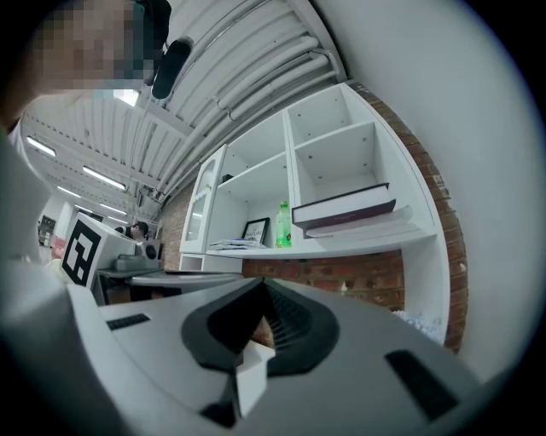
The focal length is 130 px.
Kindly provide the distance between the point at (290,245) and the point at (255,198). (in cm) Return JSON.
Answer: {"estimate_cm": 34.9}
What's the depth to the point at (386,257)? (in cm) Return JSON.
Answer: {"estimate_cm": 36.6}
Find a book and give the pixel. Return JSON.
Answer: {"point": [341, 209]}
